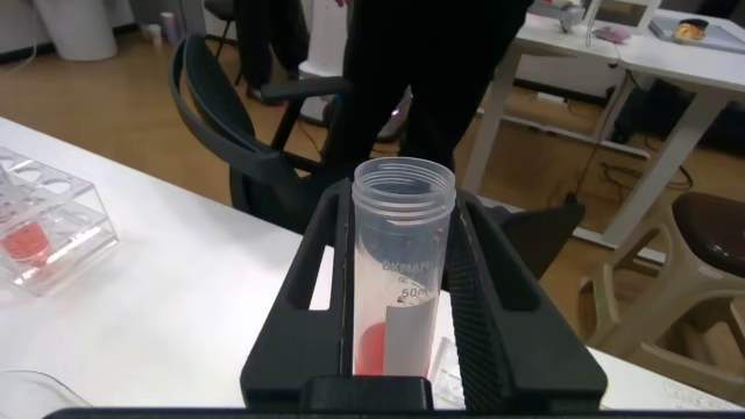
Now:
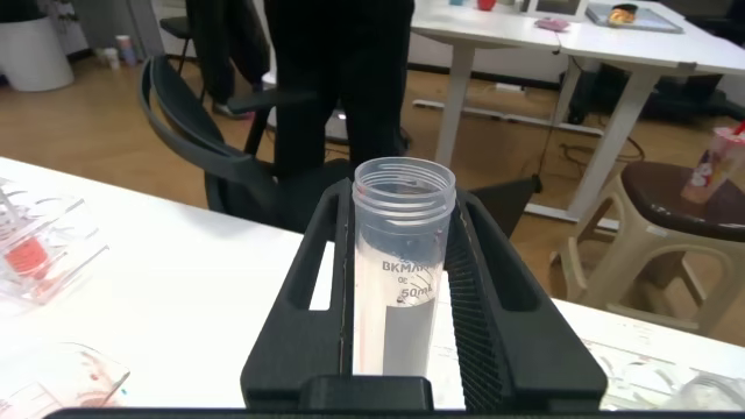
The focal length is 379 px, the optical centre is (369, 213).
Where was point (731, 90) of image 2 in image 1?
out of view
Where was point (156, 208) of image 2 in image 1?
[173, 199]
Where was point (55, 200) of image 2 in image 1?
[64, 183]
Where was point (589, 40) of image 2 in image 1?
[651, 55]
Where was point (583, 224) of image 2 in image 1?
[622, 252]
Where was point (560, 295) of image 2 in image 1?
[588, 326]
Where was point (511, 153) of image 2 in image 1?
[548, 167]
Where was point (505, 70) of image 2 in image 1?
[551, 79]
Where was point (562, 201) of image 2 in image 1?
[599, 225]
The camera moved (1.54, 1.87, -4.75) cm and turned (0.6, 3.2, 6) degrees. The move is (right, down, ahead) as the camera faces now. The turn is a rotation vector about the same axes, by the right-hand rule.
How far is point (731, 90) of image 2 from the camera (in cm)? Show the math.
Match in image 1: out of view, so can't triangulate
Depth ≈ 245.6 cm
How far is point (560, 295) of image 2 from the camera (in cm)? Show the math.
Match in image 1: (588, 326)
Lens distortion: small
Corrected for the turn = (588, 326) rotated by (-0.6, -3.2, -6) degrees = (572, 305)
Shift in x = 572 − 560 = 12 px
Pixels from centre = 572 − 369 = 203 px
Depth = (focal length × move right − pixels from centre × move ahead) / shift = (379 × 1.54 − 203 × (-4.75)) / 12 = (583.66 − (-964.25)) / 12 = 1547.91 / 12 = 129.0 cm
